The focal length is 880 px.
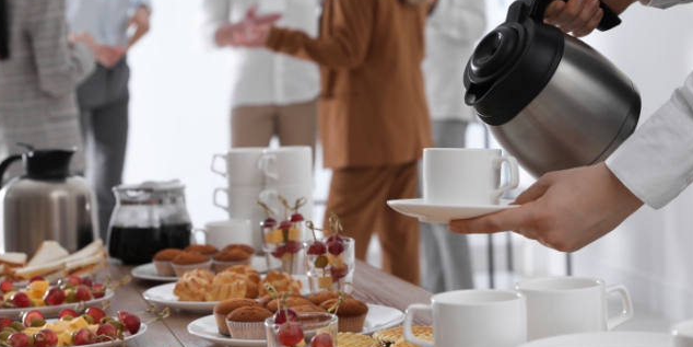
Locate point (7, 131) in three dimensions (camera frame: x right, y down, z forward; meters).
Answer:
(-1.05, -0.13, 2.78)

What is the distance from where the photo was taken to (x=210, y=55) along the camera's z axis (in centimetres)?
459

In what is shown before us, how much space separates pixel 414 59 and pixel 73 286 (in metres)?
1.91

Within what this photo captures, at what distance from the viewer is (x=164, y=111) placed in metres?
4.57

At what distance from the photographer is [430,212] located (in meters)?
0.89

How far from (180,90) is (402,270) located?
197 cm

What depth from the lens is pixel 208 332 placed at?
3.57ft

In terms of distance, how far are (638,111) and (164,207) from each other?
986mm

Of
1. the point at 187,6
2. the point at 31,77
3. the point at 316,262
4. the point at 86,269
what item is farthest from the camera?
the point at 187,6

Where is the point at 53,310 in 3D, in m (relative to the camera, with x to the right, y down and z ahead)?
(-0.42, 0.20, 1.29)

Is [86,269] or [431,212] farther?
[86,269]

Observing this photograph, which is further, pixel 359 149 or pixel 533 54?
pixel 359 149

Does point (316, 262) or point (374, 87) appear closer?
point (316, 262)

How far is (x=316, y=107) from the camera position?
3843 mm

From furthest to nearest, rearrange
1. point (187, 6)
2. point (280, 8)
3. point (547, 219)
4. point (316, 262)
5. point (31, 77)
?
point (187, 6)
point (280, 8)
point (31, 77)
point (316, 262)
point (547, 219)

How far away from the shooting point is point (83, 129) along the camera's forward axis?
3.55 metres

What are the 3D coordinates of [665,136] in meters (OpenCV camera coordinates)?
(0.32, -0.04, 0.87)

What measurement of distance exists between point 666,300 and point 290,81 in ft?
5.98

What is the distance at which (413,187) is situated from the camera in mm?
3120

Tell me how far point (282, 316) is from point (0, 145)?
223 centimetres

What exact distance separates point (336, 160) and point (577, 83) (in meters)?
1.93

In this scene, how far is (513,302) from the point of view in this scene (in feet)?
2.32

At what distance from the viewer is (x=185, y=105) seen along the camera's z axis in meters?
4.59
